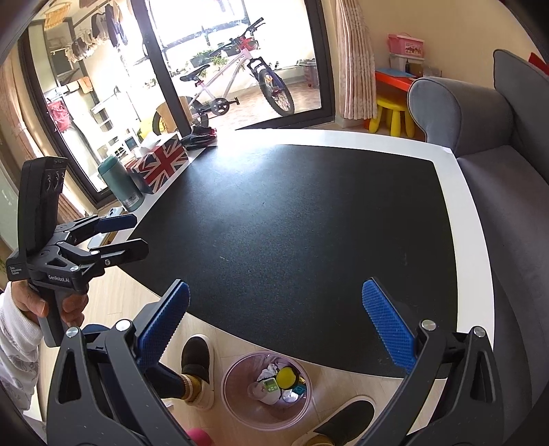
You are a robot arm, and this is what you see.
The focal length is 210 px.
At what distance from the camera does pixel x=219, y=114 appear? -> about 1.51 m
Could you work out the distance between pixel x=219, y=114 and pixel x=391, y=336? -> about 1.78 m
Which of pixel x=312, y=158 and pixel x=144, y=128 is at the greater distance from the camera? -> pixel x=144, y=128
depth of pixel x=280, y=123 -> about 1.47 m
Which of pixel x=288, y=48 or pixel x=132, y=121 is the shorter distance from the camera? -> pixel x=288, y=48
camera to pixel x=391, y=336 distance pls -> about 0.07 m
